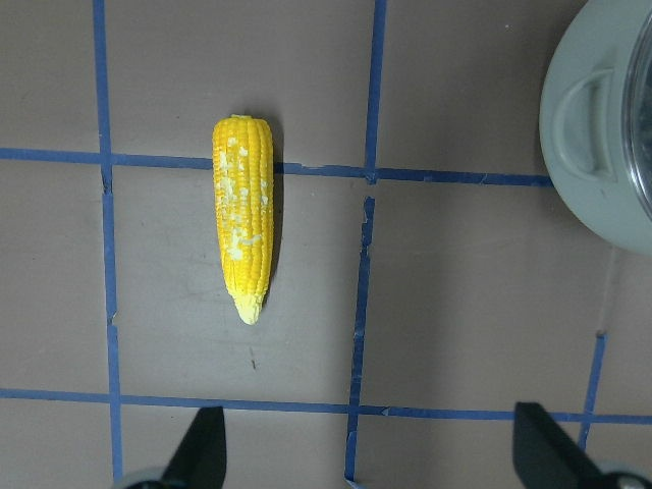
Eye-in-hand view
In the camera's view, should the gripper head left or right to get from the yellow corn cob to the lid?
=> Right.
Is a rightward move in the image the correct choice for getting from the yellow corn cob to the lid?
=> Yes.
